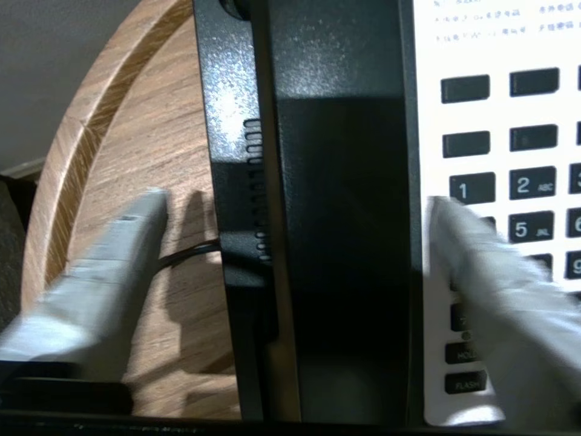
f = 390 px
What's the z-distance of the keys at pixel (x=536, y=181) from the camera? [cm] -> 14 cm
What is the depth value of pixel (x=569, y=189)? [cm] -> 14 cm
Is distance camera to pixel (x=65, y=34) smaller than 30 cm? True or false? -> False
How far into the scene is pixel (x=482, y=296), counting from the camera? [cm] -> 9 cm
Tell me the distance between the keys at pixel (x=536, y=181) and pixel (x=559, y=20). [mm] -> 52 mm
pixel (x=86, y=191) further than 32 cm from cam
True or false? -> False
